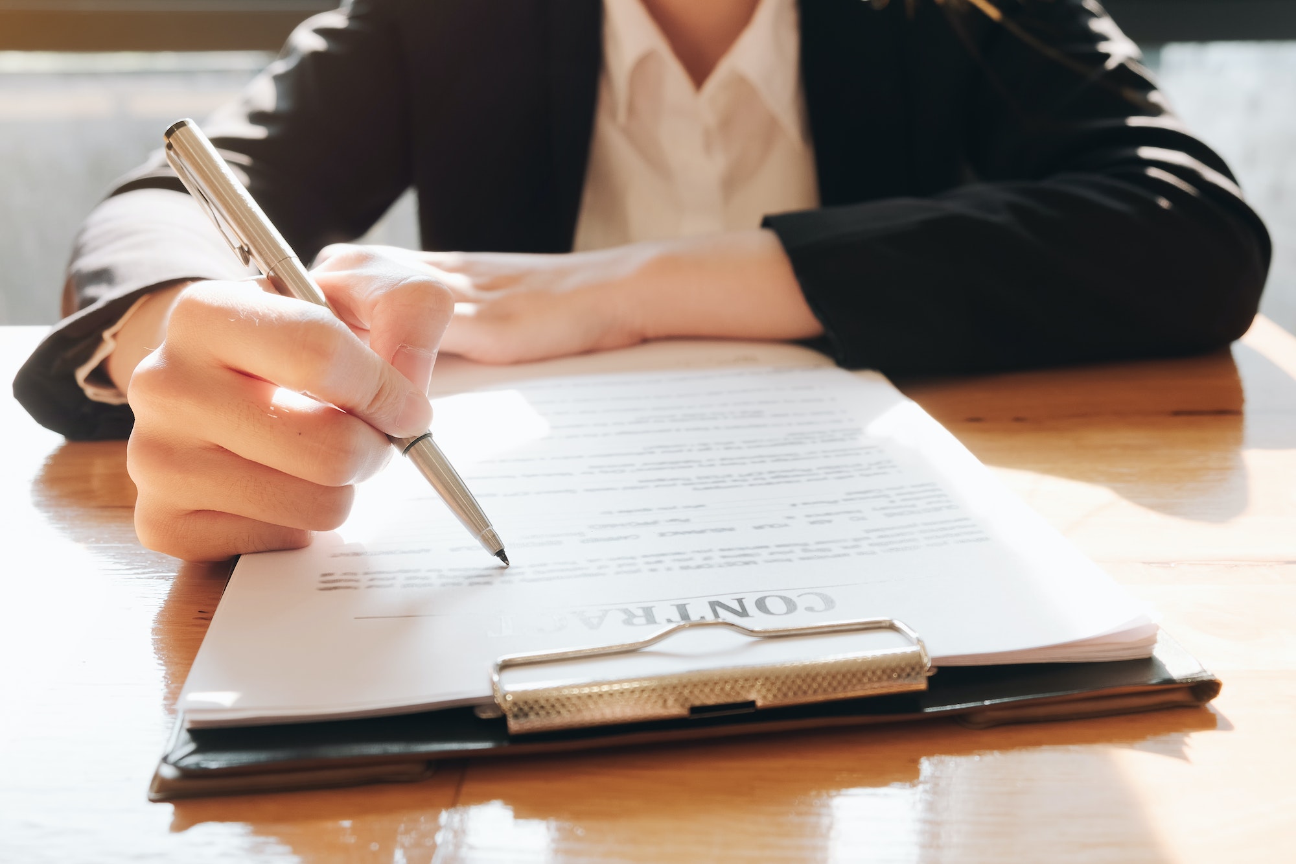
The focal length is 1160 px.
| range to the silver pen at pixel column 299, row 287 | 300 millimetres |
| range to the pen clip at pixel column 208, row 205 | 305 millimetres |
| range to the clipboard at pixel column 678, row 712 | 239 millimetres |
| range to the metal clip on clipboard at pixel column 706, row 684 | 240 millimetres |
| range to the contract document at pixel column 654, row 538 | 297 millimetres |
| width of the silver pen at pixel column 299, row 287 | 8 millimetres |
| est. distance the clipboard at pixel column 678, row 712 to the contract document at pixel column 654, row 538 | 66 millimetres |
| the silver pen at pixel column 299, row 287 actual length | 141 millimetres |
